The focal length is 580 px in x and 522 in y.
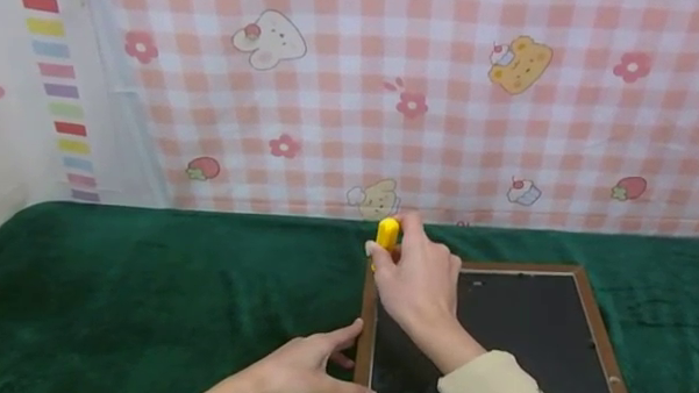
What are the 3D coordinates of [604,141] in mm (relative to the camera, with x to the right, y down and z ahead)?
(288, -69, 628)

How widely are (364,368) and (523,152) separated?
31.7 centimetres

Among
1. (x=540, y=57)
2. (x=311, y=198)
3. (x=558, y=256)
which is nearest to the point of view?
(x=540, y=57)

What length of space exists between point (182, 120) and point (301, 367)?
0.363m

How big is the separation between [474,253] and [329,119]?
0.793 feet

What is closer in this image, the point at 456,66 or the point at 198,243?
the point at 456,66

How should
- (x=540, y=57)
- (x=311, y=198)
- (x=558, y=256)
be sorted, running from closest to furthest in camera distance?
(x=540, y=57)
(x=558, y=256)
(x=311, y=198)

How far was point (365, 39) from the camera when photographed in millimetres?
605

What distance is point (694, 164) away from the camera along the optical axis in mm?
629

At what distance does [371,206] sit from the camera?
2.397 ft

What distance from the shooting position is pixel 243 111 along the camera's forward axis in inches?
26.31

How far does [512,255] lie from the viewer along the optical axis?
0.669 metres

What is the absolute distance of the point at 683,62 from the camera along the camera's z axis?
561mm

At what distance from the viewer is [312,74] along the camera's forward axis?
635 mm

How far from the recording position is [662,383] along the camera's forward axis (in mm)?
512

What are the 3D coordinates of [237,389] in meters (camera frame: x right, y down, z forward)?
(-0.078, 0.152, 0.429)

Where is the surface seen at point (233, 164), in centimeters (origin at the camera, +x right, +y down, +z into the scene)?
(-13.7, -4.4, 71.7)

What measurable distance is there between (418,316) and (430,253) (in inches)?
2.42

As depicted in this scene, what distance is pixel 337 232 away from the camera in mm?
722

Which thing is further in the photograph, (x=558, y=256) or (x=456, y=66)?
(x=558, y=256)

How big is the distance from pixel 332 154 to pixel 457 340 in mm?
343

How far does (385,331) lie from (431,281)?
0.146m
